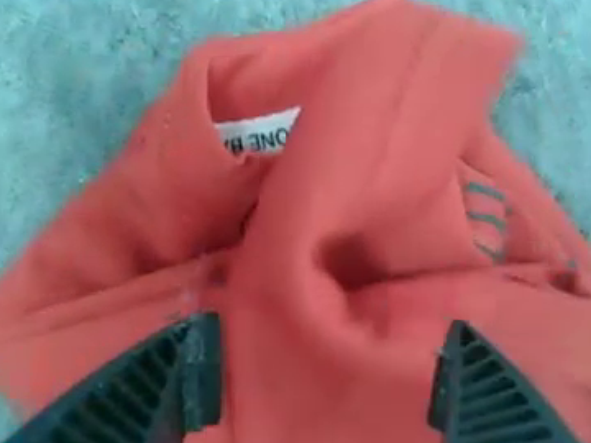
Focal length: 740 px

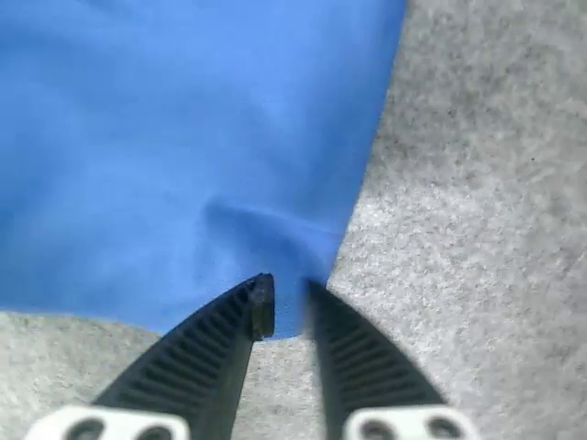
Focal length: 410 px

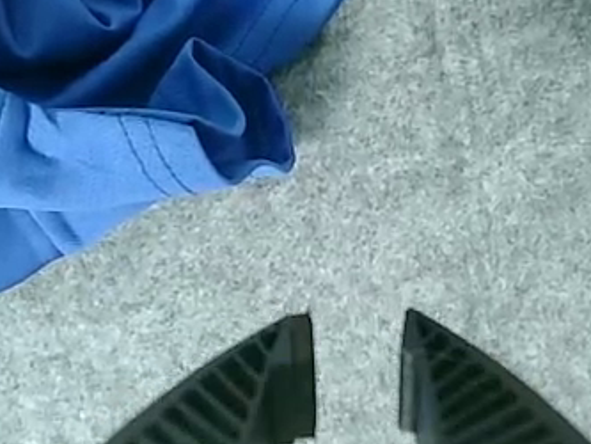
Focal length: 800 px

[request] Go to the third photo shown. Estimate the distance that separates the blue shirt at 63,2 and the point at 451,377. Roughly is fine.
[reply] 0.18 m
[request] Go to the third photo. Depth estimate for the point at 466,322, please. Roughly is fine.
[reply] 0.25 m
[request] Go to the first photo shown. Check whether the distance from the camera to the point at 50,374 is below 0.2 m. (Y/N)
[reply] Y
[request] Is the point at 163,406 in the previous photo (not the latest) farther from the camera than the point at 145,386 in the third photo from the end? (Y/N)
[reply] N
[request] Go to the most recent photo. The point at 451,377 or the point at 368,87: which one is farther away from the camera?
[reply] The point at 368,87
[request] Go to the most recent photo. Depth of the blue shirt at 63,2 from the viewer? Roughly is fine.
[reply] 0.25 m
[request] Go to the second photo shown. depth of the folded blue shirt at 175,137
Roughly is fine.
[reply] 0.15 m
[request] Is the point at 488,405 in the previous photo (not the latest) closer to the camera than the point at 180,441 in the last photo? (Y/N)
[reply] N
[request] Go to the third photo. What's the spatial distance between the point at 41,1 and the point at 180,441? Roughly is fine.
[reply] 0.18 m
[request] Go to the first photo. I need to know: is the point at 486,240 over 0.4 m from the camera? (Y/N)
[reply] N
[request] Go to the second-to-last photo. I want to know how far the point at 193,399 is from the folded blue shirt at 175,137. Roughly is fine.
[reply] 0.10 m
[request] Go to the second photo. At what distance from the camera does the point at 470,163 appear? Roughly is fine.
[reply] 0.16 m
